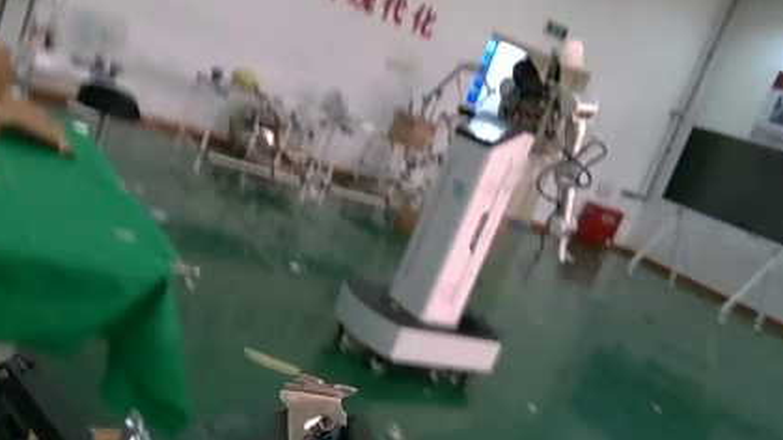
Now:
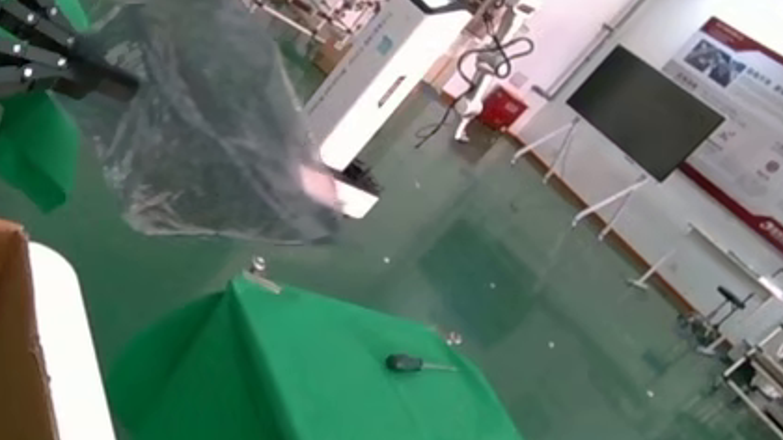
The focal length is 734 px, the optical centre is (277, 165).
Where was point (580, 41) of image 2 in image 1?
[654, 135]
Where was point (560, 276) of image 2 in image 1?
[728, 381]
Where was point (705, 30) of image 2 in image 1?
[779, 87]
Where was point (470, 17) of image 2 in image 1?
[533, 138]
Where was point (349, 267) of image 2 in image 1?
[494, 425]
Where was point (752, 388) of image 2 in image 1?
out of view
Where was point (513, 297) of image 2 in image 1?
[685, 416]
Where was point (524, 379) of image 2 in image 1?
out of view
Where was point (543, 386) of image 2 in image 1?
out of view
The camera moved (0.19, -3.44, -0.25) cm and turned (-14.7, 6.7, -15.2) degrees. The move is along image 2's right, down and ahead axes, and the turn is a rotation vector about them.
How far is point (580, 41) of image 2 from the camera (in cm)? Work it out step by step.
Same point in image 1: (654, 135)
Lens distortion: small
With the camera's turn undone = (654, 135) rotated by (14.7, -6.7, 15.2) degrees = (579, 38)
Parallax in y = 38 - 41 = -3 px, too small to triangulate
Estimated depth ≈ 983.3 cm
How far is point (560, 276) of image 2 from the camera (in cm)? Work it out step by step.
Same point in image 1: (728, 381)
Lens distortion: small
With the camera's turn undone = (728, 381) rotated by (14.7, -6.7, 15.2) degrees = (557, 269)
Parallax in y = 269 - 276 = -7 px, too small to triangulate
Estimated depth ≈ 589.3 cm
